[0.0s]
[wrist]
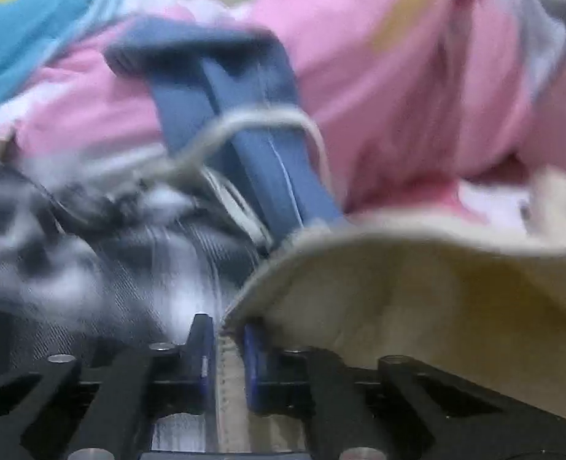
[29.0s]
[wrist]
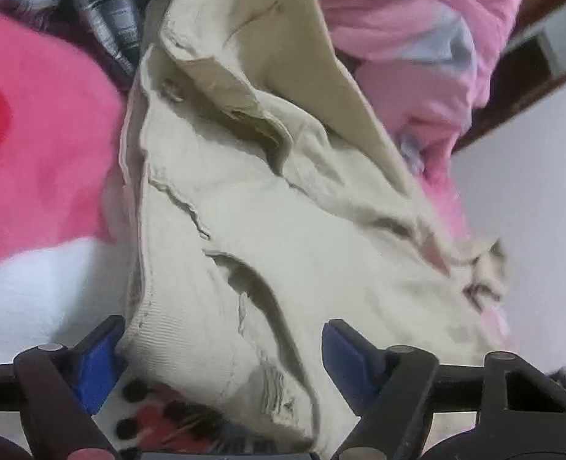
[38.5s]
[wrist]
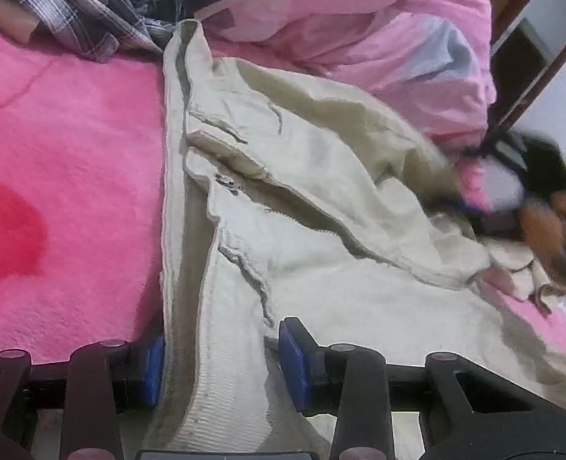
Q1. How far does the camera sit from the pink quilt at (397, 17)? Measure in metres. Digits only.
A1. 0.738

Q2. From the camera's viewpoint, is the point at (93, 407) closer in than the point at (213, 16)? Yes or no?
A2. Yes.

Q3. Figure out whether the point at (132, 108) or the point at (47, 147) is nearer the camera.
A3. point at (47, 147)

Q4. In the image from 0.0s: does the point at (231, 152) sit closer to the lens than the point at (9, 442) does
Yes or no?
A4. No.

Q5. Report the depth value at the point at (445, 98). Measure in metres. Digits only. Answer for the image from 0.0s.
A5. 0.519

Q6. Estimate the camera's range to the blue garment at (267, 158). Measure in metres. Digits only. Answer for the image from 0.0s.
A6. 0.322

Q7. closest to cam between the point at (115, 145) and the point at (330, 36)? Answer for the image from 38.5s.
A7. point at (115, 145)

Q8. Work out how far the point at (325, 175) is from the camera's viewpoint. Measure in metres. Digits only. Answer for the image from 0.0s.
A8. 0.361

